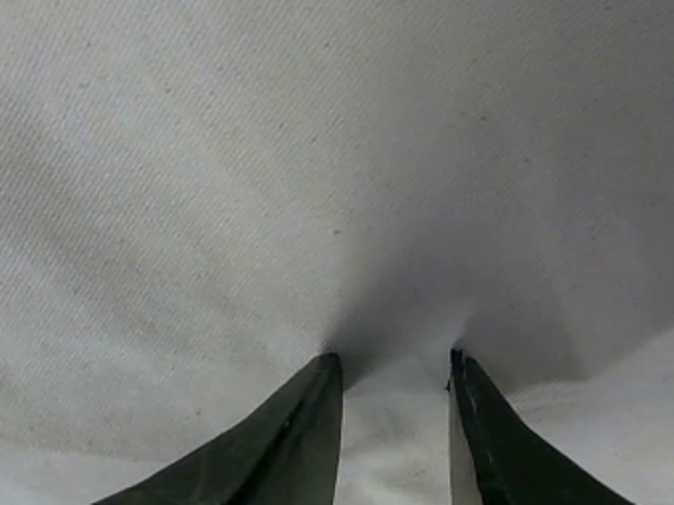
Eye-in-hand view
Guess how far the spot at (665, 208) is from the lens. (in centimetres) 11.6cm
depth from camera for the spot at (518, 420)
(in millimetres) 106mm
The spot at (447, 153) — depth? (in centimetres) 11.6cm
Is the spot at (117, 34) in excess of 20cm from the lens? no
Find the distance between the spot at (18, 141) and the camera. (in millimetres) 125mm
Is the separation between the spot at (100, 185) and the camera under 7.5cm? no
